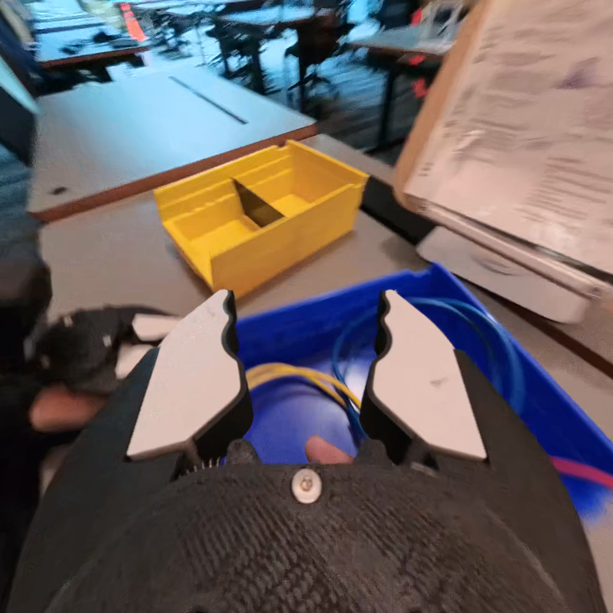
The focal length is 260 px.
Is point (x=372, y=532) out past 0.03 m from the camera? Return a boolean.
true
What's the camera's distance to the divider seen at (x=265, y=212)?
approximately 0.458 m
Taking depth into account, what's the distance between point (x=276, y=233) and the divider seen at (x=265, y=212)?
approximately 0.119 m
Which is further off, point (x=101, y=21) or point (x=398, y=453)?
point (x=101, y=21)
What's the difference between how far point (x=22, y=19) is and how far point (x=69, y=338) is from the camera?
approximately 3.624 m
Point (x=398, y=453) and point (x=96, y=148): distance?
approximately 1.093 m
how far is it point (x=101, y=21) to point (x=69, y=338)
approximately 5.465 m
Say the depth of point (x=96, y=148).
approximately 0.774 m
